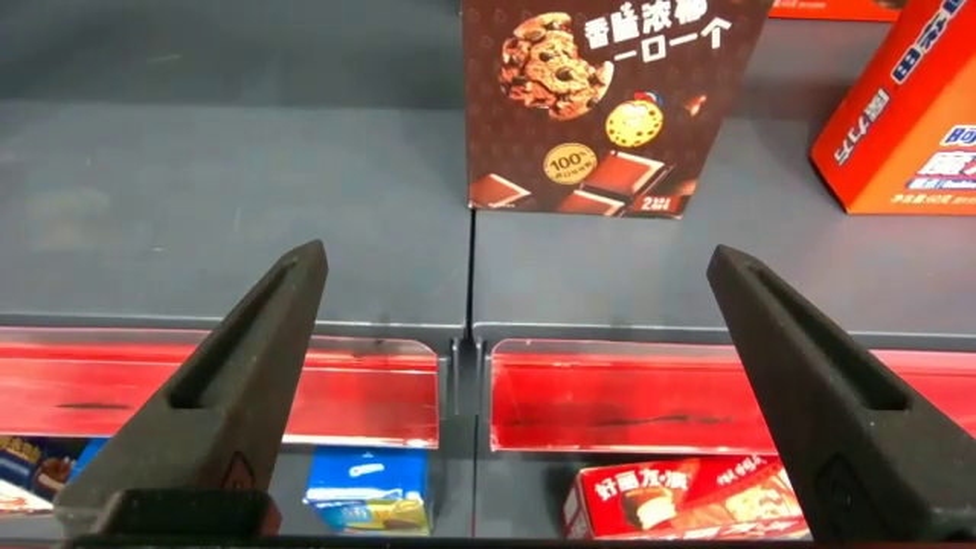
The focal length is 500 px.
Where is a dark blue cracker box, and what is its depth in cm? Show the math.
Pixel: (368, 493)
Opposite edges: (307, 491), (427, 491)
Span in pixels = 427 - 307 = 120 px
Real span ≈ 10.2 cm
Distance from the camera = focal length · real span / span in pixels = 500 · 10.2 / 120 = 42.5 cm
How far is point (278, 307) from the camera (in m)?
0.10
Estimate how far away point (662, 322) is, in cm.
18.6
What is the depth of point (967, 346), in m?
0.18
